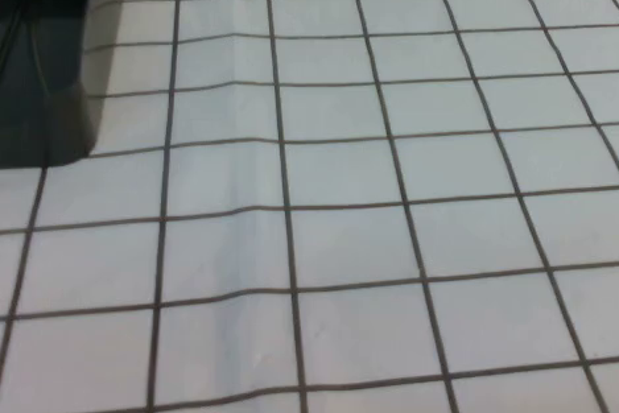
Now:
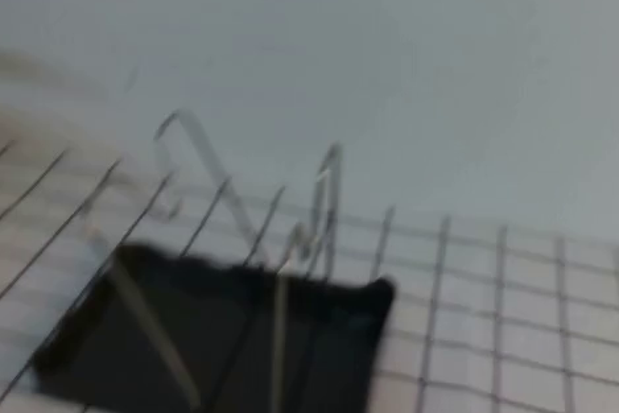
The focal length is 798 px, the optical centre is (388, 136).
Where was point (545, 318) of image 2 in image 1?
out of view
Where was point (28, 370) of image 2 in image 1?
out of view
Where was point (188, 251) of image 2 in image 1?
out of view
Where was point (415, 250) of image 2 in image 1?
out of view
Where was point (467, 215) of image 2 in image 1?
out of view
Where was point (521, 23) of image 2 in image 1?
out of view
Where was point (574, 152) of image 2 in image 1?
out of view
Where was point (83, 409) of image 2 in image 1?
out of view
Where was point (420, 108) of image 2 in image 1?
out of view
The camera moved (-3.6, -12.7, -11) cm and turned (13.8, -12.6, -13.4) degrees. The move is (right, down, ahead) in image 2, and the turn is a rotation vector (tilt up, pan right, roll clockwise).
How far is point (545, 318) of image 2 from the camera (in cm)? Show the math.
In image 1: out of view, so can't triangulate
Depth ≈ 60.6 cm
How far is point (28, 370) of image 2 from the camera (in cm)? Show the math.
In image 1: out of view, so can't triangulate
Depth ≈ 50.0 cm
